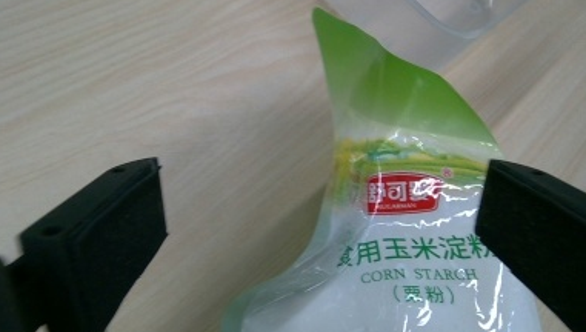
How far would I have to move to get from the corn starch bag at <400, 240> to point <480, 288> in a straight line (m)? A rough figure will do.
0.04 metres
If I'm looking through this camera, how far away is the corn starch bag at <400, 240> (m)? A rough figure will do.
0.14 metres
What's the distance to point <20, 79> from the camera position (m)? A rough figure will do.
0.16 metres
camera to point <305, 320> distance pls
(Unit: m) A rough figure will do.
0.13 metres
What's the distance to point <382, 306> from the camera position (m)? A rough figure will do.
0.13 metres
